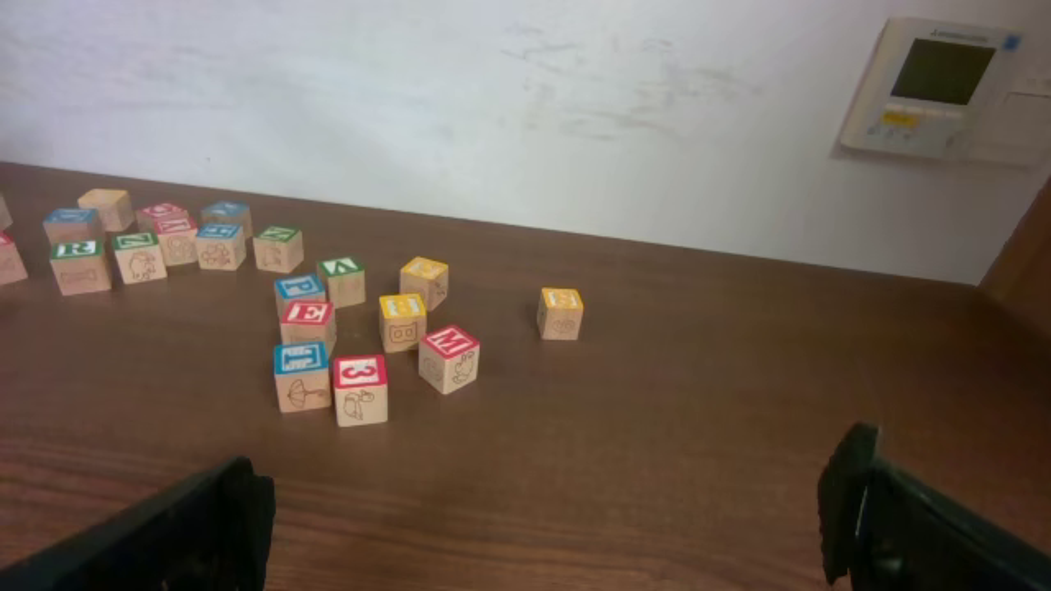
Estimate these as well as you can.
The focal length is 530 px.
Q: Determine whether the yellow-faced cube located at 403,311 is narrower than 17 millimetres. (yes/no)
A: No
Q: Could you work out the distance between the yellow-faced cube located at 403,311 and the red-faced cube located at 307,320 in millimetres?
A: 65
Q: How far away from the viewer does the yellow-faced cube located at 403,311 sit in millimetres?
A: 389
